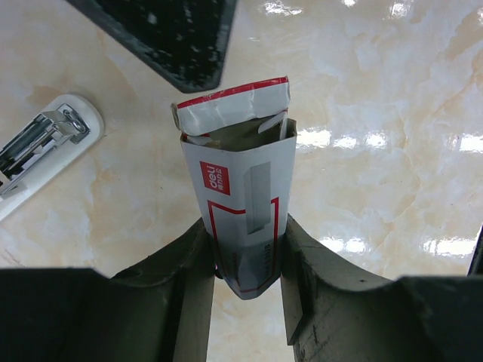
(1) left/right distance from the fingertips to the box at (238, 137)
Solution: 0.003 m to the left.
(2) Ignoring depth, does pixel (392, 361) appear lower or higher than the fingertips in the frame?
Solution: Lower.
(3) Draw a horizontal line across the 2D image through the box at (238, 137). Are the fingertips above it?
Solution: No.
